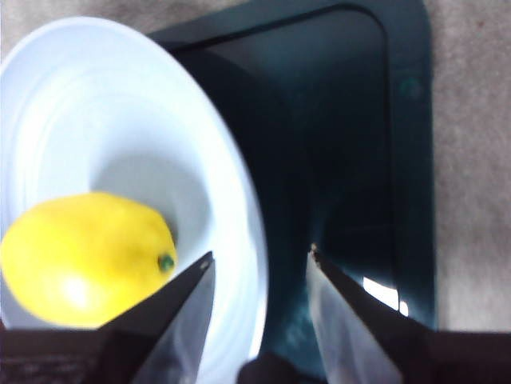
How far are the gripper fingertips from the lemon? No need to be exact.
About 65mm straight-line.
How far are the gripper fingertips from the plate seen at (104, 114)? No need to be exact.
About 119mm straight-line.
